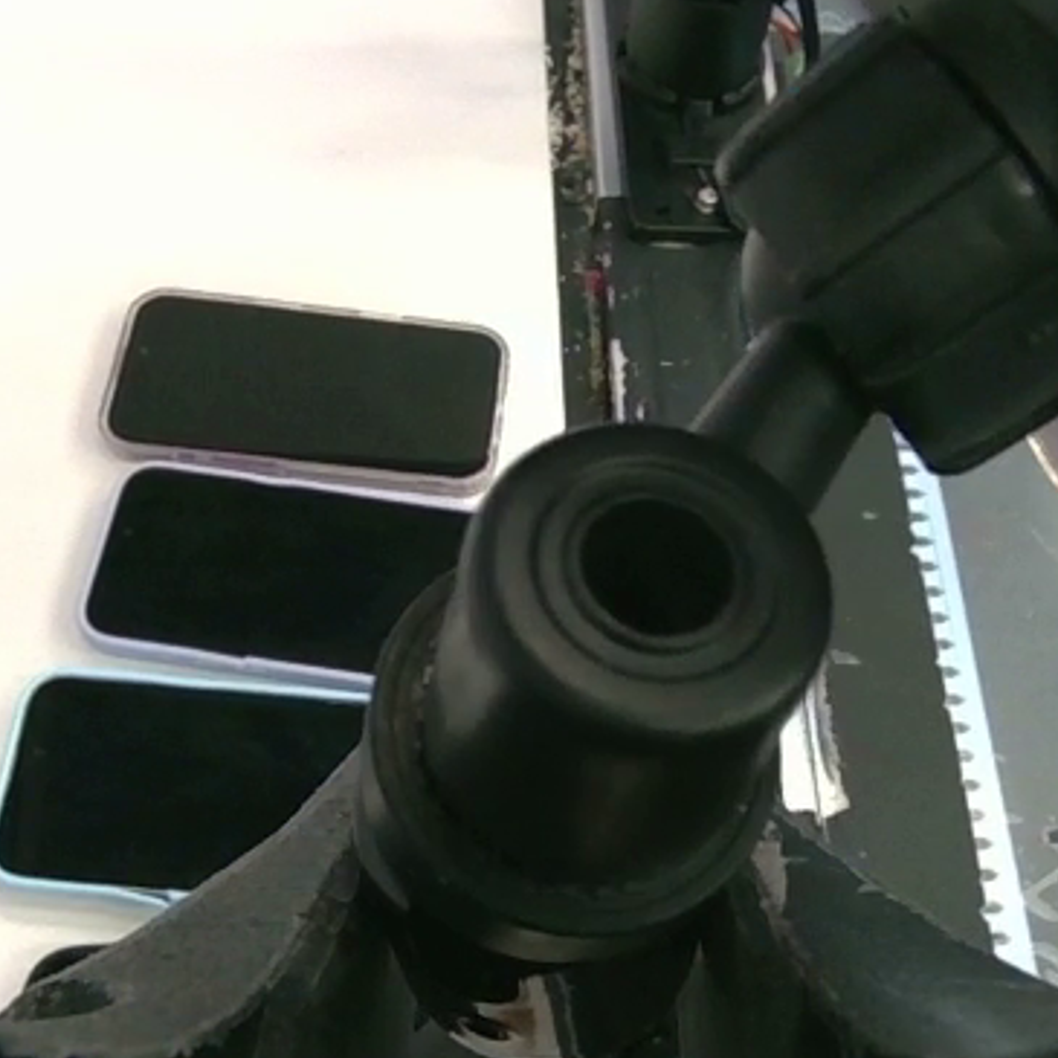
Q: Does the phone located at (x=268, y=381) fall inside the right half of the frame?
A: No
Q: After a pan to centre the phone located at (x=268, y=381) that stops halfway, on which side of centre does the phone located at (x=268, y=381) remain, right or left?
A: Left
